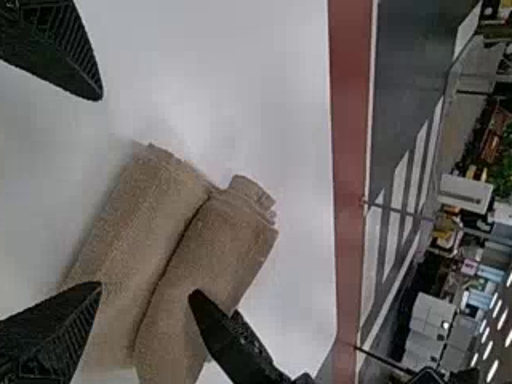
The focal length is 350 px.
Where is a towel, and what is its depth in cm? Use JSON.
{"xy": [223, 250], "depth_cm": 30.3}
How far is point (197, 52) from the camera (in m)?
0.294
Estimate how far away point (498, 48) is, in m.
7.700
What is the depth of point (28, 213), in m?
0.217
